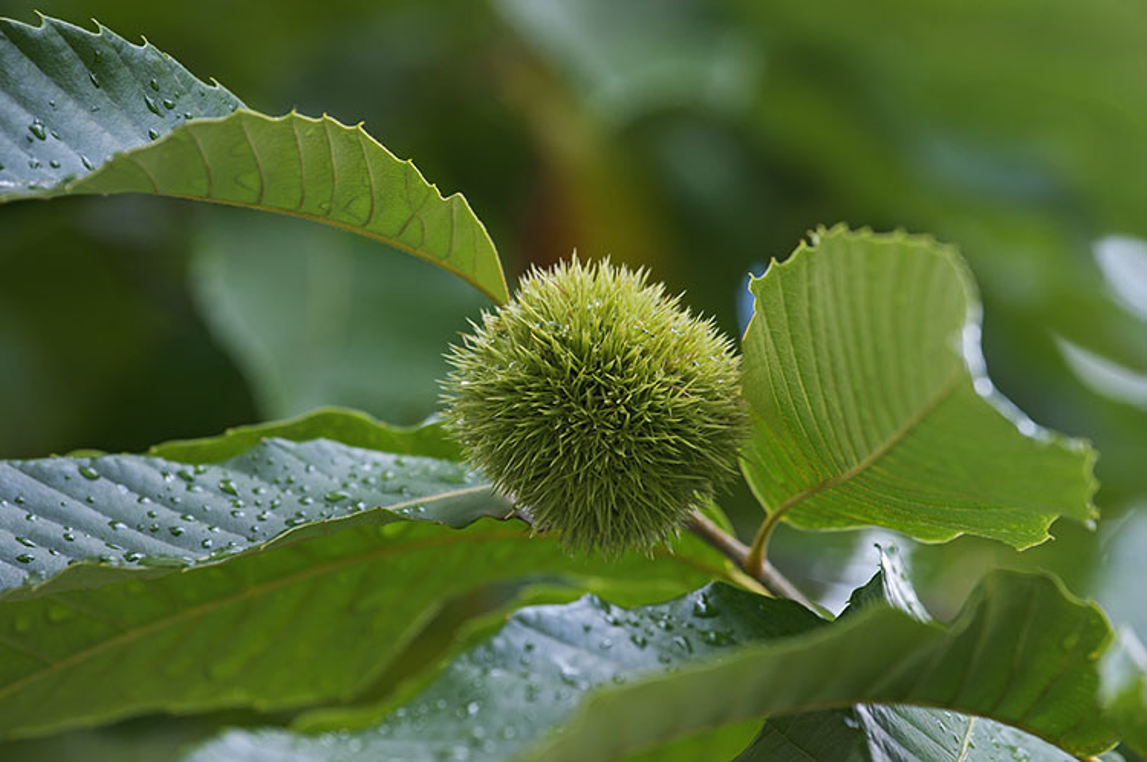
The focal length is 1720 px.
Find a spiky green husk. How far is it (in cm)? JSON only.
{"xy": [597, 406], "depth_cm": 30.2}
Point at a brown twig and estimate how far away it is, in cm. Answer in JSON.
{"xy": [744, 557], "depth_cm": 32.6}
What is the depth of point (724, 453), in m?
0.306
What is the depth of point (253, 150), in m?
0.282
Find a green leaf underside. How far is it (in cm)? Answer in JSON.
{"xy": [892, 403], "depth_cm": 26.1}
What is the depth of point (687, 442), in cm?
29.8
